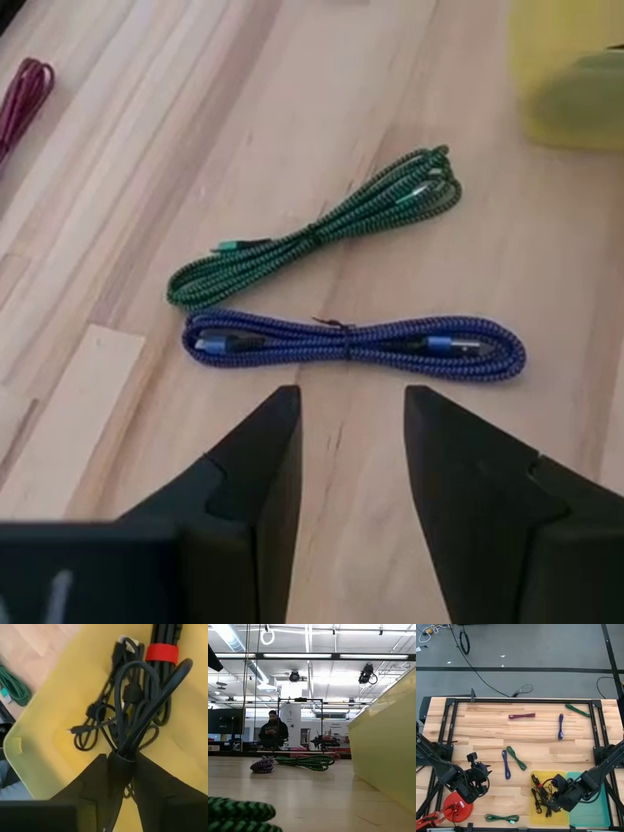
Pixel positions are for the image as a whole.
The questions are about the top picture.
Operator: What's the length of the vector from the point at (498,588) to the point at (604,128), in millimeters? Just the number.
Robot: 270
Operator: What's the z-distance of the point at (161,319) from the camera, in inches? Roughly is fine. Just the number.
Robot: 12
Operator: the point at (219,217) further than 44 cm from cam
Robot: Nope
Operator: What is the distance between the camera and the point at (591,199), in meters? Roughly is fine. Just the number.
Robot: 0.28
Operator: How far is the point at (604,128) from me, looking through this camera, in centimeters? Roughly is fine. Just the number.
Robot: 27
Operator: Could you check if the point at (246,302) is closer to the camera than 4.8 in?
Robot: Nope
